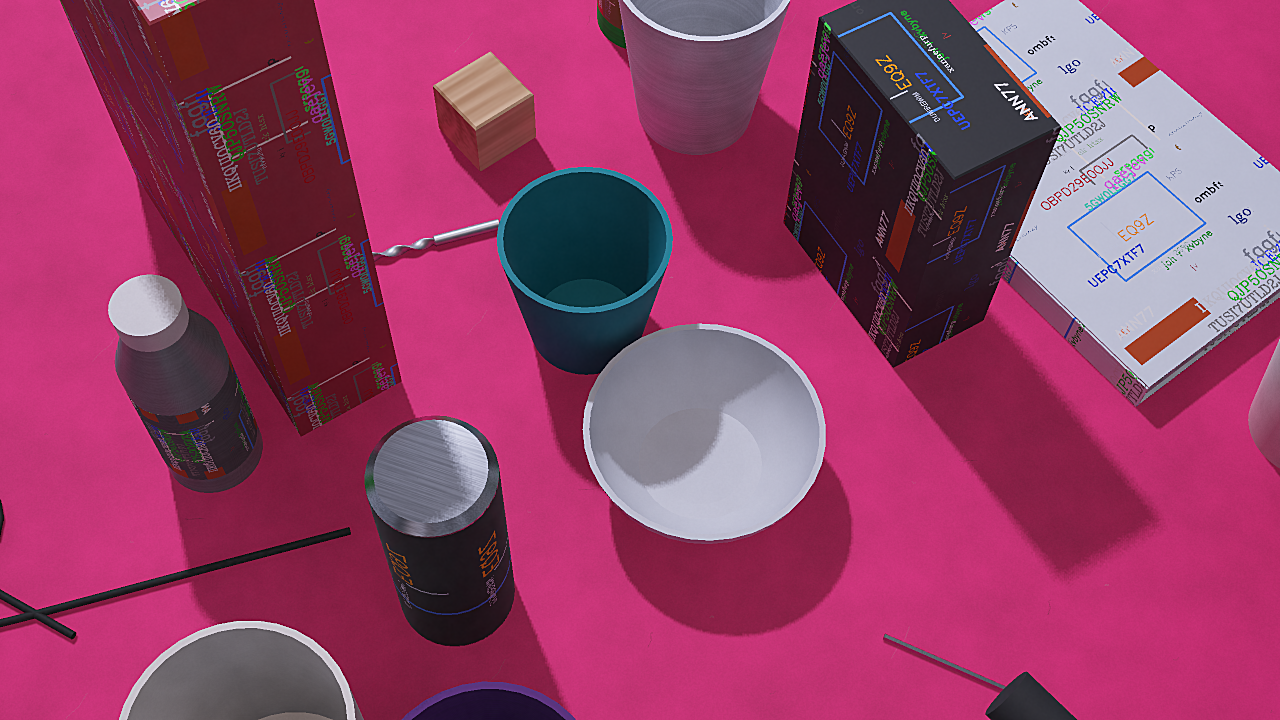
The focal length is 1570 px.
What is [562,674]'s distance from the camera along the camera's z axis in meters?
0.717

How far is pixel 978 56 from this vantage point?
0.692 m

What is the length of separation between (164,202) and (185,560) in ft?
0.587

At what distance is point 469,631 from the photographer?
70.4 centimetres

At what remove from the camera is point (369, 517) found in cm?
75.3

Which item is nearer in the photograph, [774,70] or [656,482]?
[656,482]

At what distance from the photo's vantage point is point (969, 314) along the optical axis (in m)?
0.796

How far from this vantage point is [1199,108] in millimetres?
862

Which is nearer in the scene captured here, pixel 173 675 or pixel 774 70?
pixel 173 675

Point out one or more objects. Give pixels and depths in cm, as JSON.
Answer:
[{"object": "bowl", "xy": [704, 433], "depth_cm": 77.4}]

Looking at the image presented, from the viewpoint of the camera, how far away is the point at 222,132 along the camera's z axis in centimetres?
57.4

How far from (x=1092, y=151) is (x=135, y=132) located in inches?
19.34

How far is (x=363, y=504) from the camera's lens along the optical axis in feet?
2.482

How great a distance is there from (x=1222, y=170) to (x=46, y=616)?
635mm

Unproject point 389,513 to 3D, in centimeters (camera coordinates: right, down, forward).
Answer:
(-9.7, 5.9, 61.0)

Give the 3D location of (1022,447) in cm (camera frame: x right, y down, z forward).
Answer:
(18.9, 4.3, 77.9)

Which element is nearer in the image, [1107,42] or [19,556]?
[19,556]

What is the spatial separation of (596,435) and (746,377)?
8.3 centimetres
